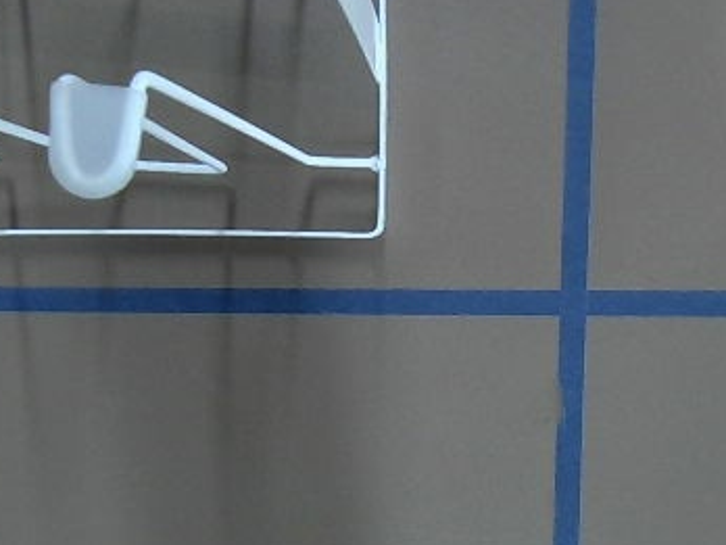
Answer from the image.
Need depth of the spot at pixel (x=516, y=241) from the camera.
36 cm
Is the spot at pixel (x=666, y=46) out past 80 cm from the camera?
Nope
Find the depth of the spot at pixel (x=190, y=487).
37 cm
What's the camera's distance to the spot at pixel (x=487, y=44)?
36 cm
Guess how far the spot at pixel (x=130, y=318) is from the lens.
37 cm
how far away is the spot at pixel (x=286, y=107) from the camera in this shot
37 cm
